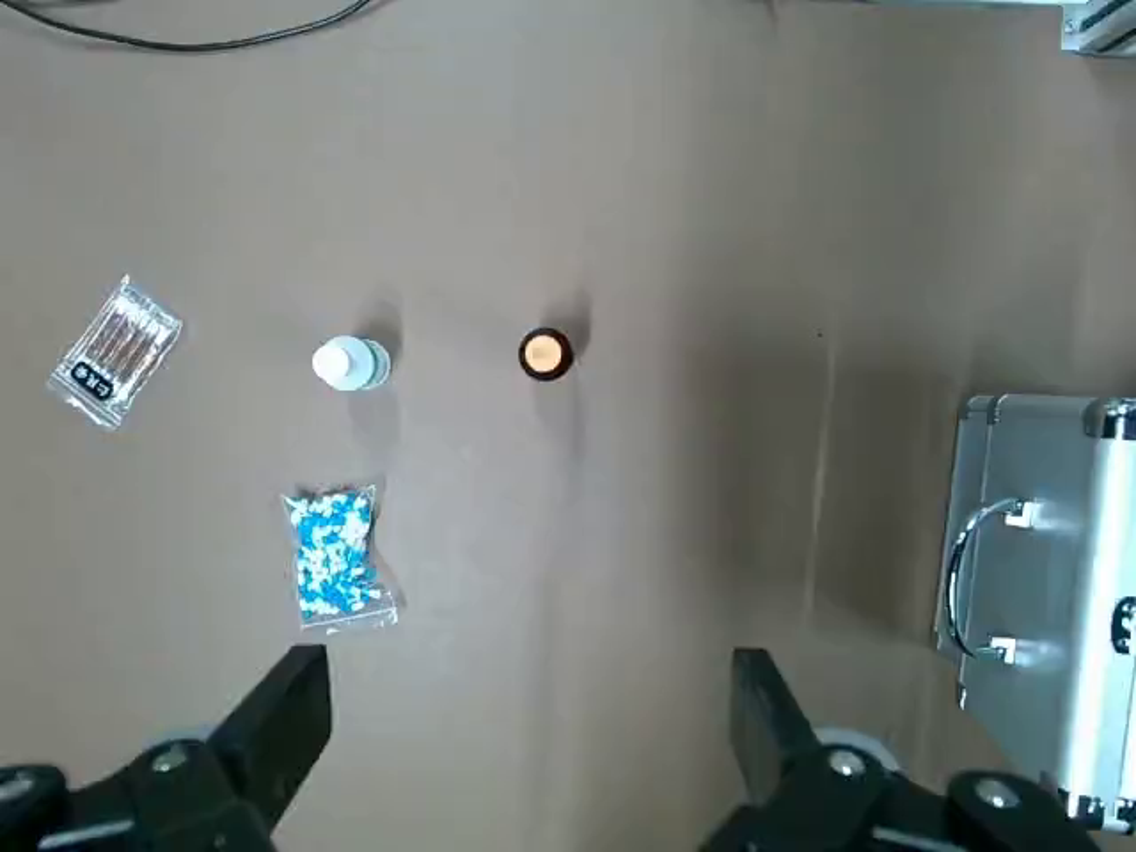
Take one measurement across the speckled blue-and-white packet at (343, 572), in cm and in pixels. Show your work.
Physical size ≈ 13.3 cm
Edges: (332, 490), (351, 625)
Apparent size = √((351 - 332)² + (625 - 490)²) = 136 px
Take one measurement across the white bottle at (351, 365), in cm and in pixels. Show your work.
Physical size ≈ 4.5 cm
Edges: (351, 336), (351, 389)
Apparent size = 389 - 336 = 53 px
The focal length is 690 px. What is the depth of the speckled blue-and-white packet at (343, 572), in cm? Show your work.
Distance from the camera = focal length × physical size / apparent size = 690 × 13.3 / 136 = 67.5 cm
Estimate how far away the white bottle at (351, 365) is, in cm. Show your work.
Distance from the camera = focal length × physical size / apparent size = 690 × 4.5 / 53 = 58.6 cm
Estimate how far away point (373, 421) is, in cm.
65.0
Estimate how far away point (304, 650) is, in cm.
13.8
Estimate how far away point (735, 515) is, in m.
0.656
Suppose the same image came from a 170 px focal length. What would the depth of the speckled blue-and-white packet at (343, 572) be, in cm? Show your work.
Distance from the camera = focal length × physical size / apparent size = 170 × 13.3 / 136 = 16.6 cm
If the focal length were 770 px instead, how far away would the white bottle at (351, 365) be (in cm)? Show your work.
Distance from the camera = focal length × physical size / apparent size = 770 × 4.5 / 53 = 65.4 cm
